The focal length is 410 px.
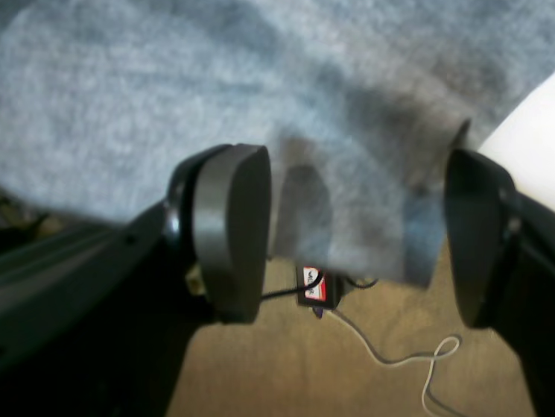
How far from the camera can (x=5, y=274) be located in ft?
0.992

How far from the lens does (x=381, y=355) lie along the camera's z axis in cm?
96.3

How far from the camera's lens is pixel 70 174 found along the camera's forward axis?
6.28 inches

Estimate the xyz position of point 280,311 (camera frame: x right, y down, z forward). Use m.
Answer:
(0.012, 0.257, 1.032)

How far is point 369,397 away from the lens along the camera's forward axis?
1010 mm

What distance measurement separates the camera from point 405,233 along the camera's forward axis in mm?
136

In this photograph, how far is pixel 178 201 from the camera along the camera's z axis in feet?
0.280

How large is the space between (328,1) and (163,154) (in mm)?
75

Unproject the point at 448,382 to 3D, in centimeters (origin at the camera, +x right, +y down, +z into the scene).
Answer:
(40.7, 41.7, 91.6)

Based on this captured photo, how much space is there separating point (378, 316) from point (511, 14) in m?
0.890

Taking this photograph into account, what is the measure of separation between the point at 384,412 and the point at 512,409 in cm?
31.0

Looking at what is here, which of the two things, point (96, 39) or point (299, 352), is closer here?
point (96, 39)

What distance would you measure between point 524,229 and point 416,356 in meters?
0.966

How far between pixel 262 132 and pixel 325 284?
77.0 cm

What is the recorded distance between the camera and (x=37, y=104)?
6.31 inches

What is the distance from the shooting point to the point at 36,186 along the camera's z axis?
16.4cm

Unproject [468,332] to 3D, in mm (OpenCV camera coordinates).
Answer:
(432, 281, 860)

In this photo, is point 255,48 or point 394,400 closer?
point 255,48

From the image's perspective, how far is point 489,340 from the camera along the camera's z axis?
84.6cm

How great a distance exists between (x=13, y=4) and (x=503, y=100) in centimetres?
16.7

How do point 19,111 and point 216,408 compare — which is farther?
point 216,408
